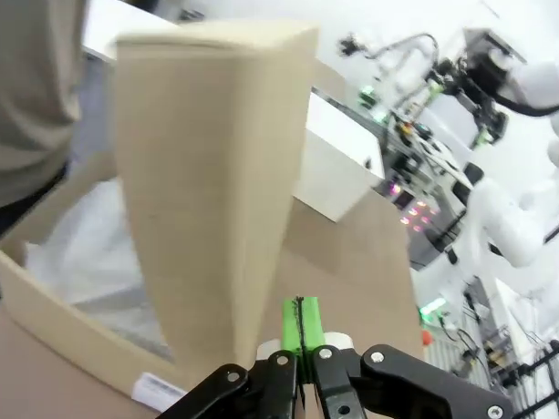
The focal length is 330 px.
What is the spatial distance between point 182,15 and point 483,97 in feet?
10.82

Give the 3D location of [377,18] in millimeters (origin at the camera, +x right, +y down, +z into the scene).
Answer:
(925, -1835, 2694)

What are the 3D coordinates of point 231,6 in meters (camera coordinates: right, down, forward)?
(-0.480, -2.015, 2.825)

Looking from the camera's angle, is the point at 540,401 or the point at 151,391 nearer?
the point at 151,391

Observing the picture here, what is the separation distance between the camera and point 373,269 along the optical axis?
0.63m

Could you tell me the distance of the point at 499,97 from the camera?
0.42m

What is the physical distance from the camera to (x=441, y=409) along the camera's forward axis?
68 mm

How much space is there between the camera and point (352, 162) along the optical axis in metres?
0.61

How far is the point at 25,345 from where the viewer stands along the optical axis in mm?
226

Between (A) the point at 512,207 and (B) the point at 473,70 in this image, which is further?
(A) the point at 512,207

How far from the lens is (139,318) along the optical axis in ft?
0.77

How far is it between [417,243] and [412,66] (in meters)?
1.59

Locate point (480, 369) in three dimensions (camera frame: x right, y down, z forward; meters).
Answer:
(0.598, 0.468, 0.770)

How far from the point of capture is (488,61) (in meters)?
0.40

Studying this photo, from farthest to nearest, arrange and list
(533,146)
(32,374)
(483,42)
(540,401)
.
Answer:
(533,146)
(540,401)
(483,42)
(32,374)

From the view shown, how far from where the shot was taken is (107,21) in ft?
3.60

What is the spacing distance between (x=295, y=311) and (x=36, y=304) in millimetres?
201

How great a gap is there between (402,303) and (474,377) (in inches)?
17.34

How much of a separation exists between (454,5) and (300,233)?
320.9cm

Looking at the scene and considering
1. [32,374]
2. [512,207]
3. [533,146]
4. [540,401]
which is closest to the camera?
[32,374]

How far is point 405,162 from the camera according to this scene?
2.35 m

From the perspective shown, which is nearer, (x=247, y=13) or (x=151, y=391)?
(x=151, y=391)

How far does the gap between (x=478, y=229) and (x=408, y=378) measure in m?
0.82
